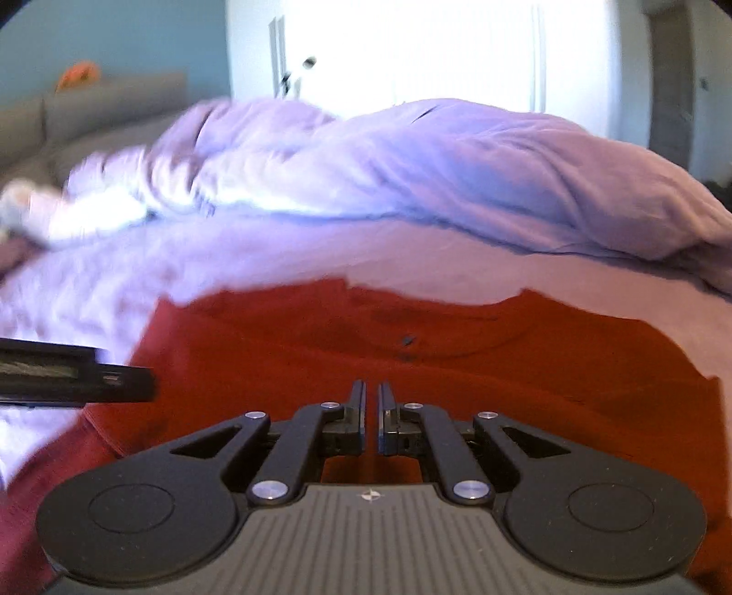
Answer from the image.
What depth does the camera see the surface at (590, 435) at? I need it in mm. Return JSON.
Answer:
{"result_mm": 151}
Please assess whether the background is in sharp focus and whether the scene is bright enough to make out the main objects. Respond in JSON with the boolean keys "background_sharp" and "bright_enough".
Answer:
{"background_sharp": false, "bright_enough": true}
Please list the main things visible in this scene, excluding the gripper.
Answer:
Bed, bedding, red cloth, wardrobe, headboard
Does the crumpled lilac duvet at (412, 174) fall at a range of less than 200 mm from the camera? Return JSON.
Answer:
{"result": false}
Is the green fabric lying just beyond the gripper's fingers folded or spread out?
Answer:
The fabric just beyond the gripper's fingers is red rather than green, and it lies loosely spread out with some folds.
